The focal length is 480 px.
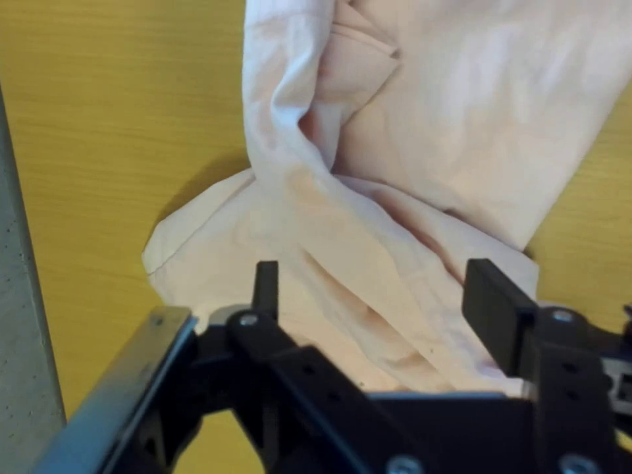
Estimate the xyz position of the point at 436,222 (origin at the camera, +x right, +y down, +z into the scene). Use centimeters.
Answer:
(7.0, -0.9, 28.8)

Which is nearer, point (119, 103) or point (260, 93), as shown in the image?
point (260, 93)

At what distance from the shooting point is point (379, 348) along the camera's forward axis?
0.308 m

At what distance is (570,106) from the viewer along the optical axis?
0.877 ft

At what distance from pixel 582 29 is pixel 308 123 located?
147 millimetres

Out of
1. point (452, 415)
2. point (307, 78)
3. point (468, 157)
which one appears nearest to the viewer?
point (452, 415)

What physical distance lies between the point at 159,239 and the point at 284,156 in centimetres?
13.1

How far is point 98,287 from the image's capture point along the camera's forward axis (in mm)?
379

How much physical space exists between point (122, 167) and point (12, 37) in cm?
10.7

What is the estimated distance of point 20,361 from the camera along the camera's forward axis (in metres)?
0.389

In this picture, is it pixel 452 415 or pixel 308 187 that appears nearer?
pixel 452 415

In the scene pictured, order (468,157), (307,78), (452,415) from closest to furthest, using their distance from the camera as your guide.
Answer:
(452,415) → (307,78) → (468,157)

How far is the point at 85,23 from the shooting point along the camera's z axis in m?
0.297

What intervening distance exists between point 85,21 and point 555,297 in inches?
13.49

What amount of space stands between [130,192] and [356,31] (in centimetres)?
18.9

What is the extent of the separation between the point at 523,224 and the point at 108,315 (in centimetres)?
31.7

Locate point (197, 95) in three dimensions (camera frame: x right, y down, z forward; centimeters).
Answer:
(-7.5, -8.9, 30.2)

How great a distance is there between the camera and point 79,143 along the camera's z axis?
33.1cm

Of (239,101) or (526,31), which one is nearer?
(526,31)

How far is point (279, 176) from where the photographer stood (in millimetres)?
264

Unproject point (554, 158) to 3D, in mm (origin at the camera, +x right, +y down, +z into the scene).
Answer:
(134, -44, 279)

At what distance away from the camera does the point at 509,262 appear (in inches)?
11.63

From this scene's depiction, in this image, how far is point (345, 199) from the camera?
0.263m
